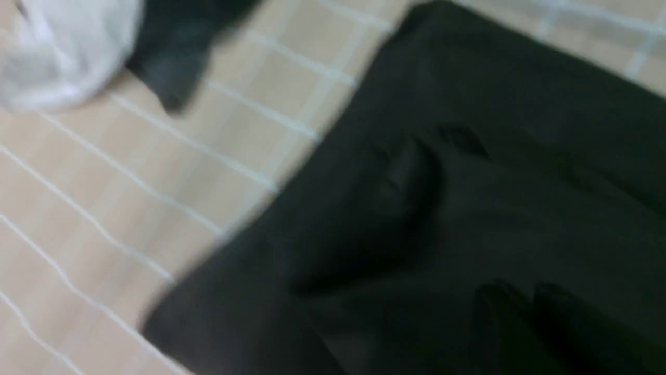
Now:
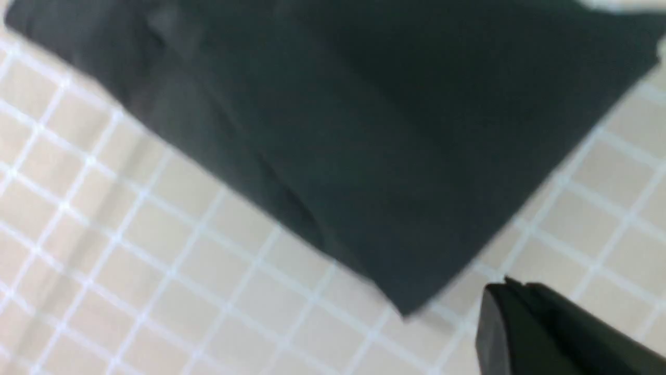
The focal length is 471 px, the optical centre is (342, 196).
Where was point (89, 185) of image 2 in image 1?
out of view
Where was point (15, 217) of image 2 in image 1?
out of view
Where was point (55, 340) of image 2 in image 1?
out of view
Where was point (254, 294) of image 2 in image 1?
out of view
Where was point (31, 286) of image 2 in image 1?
out of view
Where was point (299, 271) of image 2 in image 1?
out of view
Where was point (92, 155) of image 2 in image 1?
out of view
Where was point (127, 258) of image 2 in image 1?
out of view
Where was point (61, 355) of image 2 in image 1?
out of view
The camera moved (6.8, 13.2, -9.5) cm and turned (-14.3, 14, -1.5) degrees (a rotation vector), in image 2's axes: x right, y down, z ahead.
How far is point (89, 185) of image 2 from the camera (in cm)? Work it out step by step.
Same point in image 1: out of view, so can't triangulate
Depth by eye ≈ 34.1 cm
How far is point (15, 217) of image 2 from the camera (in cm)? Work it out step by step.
Same point in image 1: out of view, so can't triangulate
Depth by eye ≈ 34.8 cm
